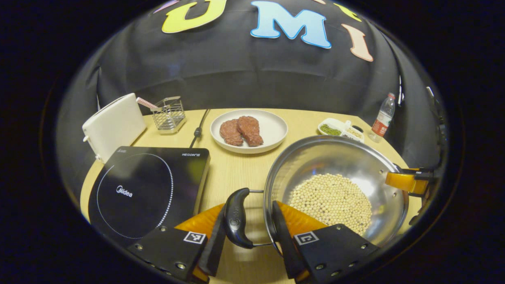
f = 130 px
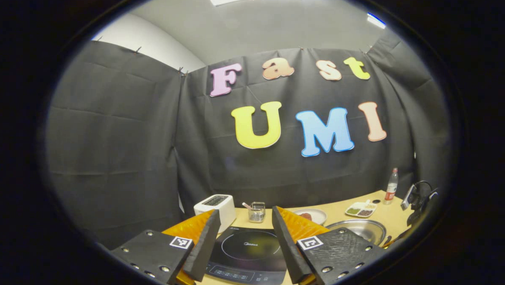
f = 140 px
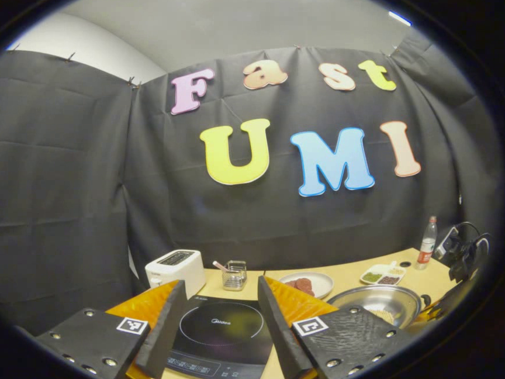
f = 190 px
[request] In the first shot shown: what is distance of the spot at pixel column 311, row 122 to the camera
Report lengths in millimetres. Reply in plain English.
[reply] That's 453 millimetres.
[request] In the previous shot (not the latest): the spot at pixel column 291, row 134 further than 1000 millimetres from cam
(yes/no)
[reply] no
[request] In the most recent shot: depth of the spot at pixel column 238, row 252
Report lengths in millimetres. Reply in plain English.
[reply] The depth is 850 millimetres.
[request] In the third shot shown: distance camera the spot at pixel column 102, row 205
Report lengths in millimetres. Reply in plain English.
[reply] 736 millimetres or so.
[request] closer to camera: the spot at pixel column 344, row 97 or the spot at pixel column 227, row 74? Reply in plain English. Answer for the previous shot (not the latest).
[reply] Going with the spot at pixel column 344, row 97.
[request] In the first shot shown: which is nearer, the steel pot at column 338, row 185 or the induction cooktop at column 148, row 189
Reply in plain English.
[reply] The induction cooktop is closer.
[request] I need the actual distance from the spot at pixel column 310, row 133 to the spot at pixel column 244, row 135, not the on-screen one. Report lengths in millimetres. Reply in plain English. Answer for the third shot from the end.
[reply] Around 213 millimetres, point to point.
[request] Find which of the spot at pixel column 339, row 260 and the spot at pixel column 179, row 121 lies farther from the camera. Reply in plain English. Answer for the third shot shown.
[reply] I'd go with the spot at pixel column 179, row 121.
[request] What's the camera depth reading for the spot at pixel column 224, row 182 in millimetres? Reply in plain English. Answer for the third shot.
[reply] About 868 millimetres.
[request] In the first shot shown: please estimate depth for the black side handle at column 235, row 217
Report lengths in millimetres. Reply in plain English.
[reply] It's roughly 100 millimetres from the lens.
